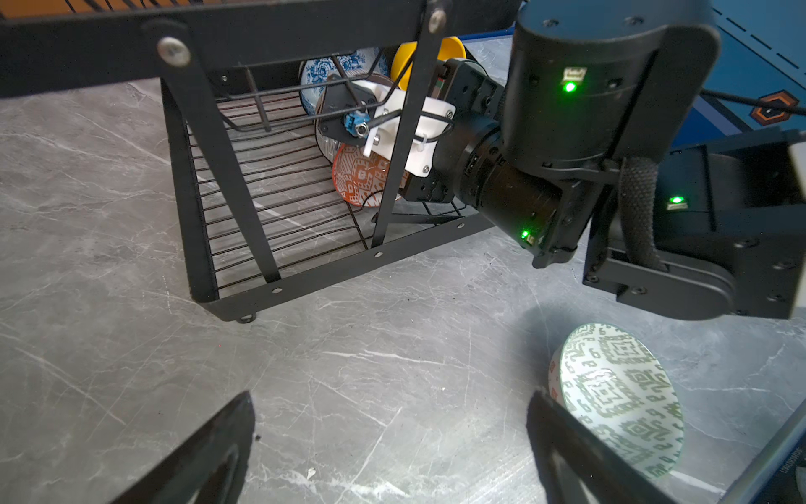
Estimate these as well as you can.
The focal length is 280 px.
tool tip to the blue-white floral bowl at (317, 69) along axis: 37 centimetres
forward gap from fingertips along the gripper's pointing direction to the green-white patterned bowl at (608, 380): 14 centimetres
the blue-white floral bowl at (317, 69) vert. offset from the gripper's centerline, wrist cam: up: 12 centimetres
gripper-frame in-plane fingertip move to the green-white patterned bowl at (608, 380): right: 23 centimetres, down: 17 centimetres
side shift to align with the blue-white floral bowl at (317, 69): left: 9 centimetres
